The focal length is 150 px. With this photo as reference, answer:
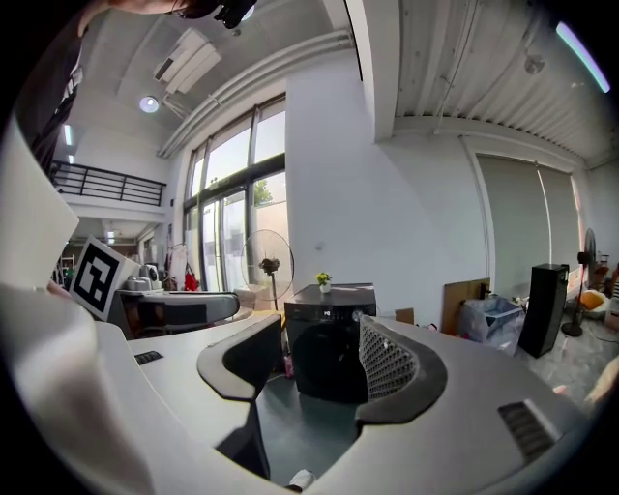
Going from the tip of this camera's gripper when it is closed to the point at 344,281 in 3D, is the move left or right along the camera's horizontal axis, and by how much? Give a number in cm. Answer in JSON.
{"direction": "right", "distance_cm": 33.1}

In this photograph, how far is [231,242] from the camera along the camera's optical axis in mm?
2588

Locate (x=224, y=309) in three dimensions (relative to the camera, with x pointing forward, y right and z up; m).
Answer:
(0.129, -0.094, -0.066)

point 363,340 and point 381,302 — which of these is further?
point 381,302

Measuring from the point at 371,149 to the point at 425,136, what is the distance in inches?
27.85

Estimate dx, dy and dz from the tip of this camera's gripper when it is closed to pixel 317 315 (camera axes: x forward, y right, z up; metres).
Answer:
(0.744, 0.019, -0.378)

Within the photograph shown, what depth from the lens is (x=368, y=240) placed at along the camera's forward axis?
1.50 m

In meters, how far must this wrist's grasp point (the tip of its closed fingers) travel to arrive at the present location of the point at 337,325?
0.83

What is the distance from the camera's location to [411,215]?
1.35 m

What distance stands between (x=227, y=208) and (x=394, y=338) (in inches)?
130.69

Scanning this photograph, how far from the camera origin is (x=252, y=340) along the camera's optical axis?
6.7 cm

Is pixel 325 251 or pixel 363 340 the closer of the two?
pixel 363 340

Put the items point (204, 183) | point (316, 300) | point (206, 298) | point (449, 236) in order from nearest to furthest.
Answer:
point (206, 298) < point (316, 300) < point (449, 236) < point (204, 183)

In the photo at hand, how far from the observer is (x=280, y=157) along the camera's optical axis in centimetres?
219.9

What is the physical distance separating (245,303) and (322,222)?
149.1cm

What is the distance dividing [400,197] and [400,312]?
1.22 m

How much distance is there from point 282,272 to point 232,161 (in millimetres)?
2747

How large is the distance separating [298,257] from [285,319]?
90.8cm

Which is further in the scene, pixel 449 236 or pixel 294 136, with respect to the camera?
pixel 294 136

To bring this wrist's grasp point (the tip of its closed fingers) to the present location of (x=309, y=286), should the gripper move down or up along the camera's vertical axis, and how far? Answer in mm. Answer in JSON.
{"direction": "down", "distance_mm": 325}

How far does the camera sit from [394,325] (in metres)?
0.07

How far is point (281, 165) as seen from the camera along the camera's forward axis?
2.19 m

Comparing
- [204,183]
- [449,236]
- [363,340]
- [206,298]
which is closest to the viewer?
[363,340]

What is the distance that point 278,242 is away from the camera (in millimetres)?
2142

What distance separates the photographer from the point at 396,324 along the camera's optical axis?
7.5cm

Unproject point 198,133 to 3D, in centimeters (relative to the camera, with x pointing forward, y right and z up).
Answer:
(293.0, -341.3, 327.9)

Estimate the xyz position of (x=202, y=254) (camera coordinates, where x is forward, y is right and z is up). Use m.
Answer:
(2.922, -2.656, -0.204)
